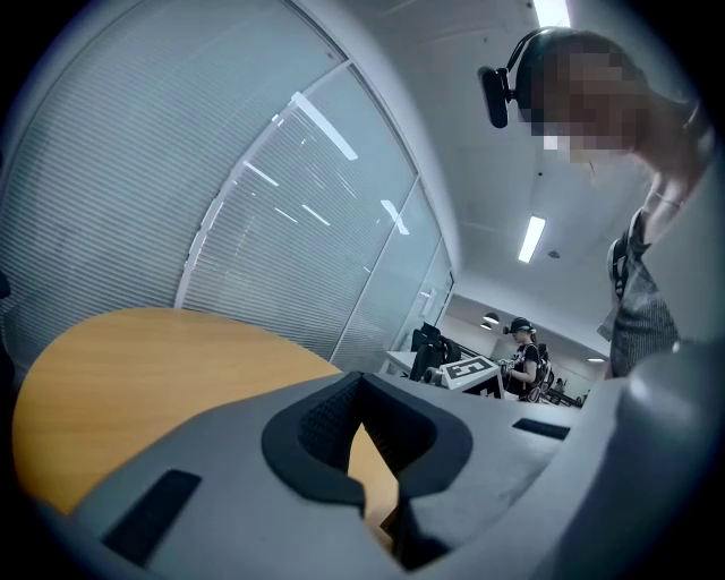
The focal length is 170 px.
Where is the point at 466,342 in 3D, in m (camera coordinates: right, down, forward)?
(2.977, 1.511, 4.374)

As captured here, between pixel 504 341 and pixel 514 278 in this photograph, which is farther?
pixel 504 341

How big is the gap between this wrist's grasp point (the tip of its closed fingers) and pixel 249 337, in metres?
0.748

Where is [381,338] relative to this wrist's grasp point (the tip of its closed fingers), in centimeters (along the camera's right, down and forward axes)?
(20.4, 49.5, 179.6)

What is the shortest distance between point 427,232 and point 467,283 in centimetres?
264.1

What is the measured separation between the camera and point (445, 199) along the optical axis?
197.1cm

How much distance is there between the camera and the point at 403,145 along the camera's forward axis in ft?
3.653

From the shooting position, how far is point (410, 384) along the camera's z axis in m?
0.089

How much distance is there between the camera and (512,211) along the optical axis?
83.91 inches

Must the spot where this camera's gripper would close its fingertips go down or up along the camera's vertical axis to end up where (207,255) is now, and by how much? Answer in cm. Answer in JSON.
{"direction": "up", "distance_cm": 20.1}

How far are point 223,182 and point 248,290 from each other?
0.499 metres

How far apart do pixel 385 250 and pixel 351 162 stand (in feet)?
2.413

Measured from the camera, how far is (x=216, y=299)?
2.123 feet

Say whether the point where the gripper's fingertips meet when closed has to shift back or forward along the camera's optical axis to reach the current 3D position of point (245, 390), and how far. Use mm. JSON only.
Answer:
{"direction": "forward", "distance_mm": 259}

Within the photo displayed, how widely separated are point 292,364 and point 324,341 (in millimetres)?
640

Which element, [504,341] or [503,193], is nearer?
[503,193]

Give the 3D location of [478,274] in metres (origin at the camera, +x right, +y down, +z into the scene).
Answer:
(2.851, -0.386, 3.730)

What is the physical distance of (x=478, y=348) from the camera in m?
4.182

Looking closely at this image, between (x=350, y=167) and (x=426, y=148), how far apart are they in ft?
3.427

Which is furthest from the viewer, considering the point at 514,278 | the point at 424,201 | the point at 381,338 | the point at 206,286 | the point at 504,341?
the point at 504,341

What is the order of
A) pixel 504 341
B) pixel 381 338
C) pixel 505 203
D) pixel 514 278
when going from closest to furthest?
pixel 381 338, pixel 505 203, pixel 514 278, pixel 504 341

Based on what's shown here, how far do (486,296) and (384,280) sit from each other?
334.2cm

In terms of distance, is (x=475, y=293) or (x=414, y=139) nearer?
(x=414, y=139)

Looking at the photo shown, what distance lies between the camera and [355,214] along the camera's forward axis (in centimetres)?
106.9

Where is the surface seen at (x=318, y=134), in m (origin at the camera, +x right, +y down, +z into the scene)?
(-0.228, -0.815, 0.692)

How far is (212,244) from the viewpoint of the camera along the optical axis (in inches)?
22.38

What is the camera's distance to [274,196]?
0.690m
